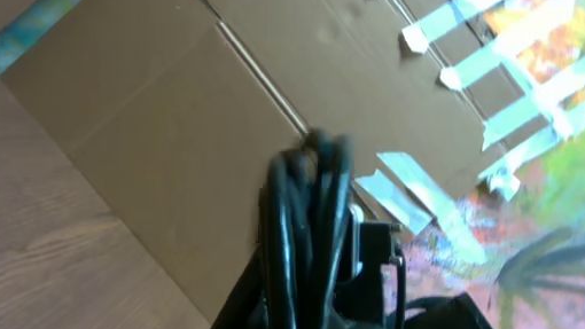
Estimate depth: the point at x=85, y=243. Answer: 67 cm
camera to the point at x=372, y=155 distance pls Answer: 78 cm
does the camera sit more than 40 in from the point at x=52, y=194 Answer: nope
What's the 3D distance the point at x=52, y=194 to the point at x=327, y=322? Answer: 76 cm
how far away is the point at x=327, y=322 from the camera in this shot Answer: 7 cm
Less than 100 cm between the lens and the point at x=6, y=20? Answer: yep
